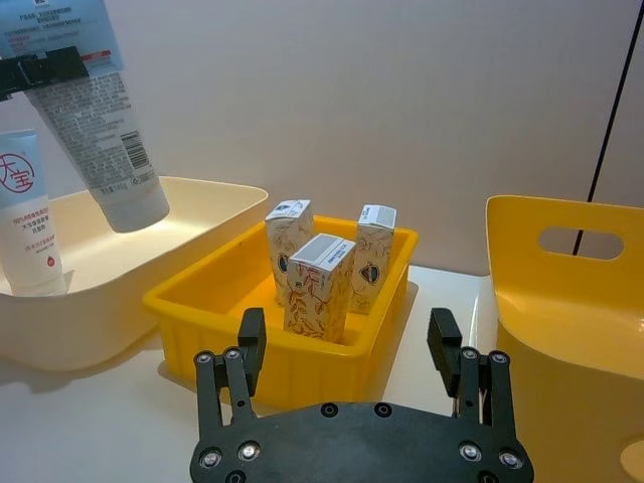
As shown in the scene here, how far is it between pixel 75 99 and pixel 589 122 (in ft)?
1.525

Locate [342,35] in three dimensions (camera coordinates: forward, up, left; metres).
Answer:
(0.462, 0.242, -0.022)

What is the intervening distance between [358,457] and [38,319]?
0.286 m

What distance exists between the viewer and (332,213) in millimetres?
551

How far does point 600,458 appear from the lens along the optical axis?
18.4 cm

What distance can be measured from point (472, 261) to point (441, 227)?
2.30 inches

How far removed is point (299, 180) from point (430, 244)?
0.197 meters

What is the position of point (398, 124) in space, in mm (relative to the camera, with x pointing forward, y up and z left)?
(476, 141, -91)

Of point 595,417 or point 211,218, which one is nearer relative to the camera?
point 595,417

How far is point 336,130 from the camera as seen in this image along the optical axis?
19.92 inches

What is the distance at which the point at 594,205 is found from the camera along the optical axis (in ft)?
1.300

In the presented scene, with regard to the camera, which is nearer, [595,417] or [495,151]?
[595,417]

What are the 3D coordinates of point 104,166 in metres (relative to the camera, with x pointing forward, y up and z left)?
(0.278, 0.053, 0.156)

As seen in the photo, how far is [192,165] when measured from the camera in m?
0.608

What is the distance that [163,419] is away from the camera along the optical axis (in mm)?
283

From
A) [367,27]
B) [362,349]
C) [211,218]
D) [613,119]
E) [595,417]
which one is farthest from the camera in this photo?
[211,218]

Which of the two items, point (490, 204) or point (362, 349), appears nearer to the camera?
point (362, 349)

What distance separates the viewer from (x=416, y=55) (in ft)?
1.451

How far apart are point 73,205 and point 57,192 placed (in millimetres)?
251

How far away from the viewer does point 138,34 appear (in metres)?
0.557

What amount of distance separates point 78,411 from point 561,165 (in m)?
0.509

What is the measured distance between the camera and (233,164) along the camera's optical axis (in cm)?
58.0

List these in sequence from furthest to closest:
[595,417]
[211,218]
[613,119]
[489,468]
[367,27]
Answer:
[211,218]
[367,27]
[613,119]
[595,417]
[489,468]
